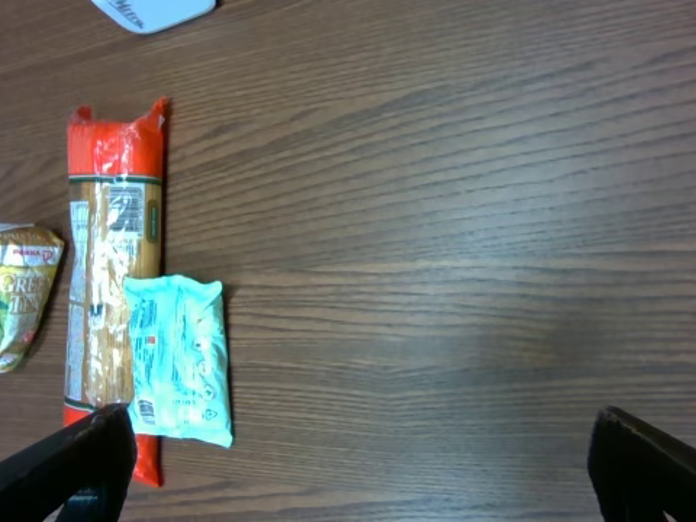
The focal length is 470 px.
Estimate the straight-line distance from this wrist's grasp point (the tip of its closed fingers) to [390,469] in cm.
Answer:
26.6

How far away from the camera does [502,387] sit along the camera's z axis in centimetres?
30.9

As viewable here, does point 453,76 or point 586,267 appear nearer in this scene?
point 586,267

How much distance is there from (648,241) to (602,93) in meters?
0.097

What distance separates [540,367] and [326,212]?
7.16 inches

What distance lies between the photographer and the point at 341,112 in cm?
34.7

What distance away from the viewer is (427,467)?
325mm

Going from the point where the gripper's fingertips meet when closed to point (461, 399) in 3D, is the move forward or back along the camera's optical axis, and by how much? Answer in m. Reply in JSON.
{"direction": "forward", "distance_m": 0.223}

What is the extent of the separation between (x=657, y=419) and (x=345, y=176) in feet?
0.841

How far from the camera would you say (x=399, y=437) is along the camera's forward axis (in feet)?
1.088

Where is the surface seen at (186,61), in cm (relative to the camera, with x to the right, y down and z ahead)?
(-13.5, -16.6, 39.3)

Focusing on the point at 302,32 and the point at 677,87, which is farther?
the point at 302,32

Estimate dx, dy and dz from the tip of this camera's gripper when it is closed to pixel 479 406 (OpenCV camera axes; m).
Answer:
(0.086, 0.063, 0.219)

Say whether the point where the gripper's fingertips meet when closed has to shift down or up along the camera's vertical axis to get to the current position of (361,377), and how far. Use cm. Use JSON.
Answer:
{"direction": "down", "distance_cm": 5.0}

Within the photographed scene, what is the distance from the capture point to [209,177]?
0.385 metres

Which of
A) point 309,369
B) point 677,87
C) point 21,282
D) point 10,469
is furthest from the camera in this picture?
point 21,282

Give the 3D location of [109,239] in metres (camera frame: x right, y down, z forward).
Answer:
(-0.186, -0.016, 0.370)

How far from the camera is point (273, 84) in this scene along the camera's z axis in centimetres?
36.6

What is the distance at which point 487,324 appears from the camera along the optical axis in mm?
312

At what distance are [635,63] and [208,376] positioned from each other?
0.360 meters

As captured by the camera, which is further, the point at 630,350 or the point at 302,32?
the point at 302,32

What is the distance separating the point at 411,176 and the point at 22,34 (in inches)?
16.19

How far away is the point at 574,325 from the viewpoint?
0.295 metres

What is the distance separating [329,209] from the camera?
1.147ft

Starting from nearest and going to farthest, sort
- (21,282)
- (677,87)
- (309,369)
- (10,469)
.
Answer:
(10,469), (677,87), (309,369), (21,282)

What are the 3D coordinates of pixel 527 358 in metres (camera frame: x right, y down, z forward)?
(0.117, 0.064, 0.304)

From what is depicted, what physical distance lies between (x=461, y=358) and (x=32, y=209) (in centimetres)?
41.4
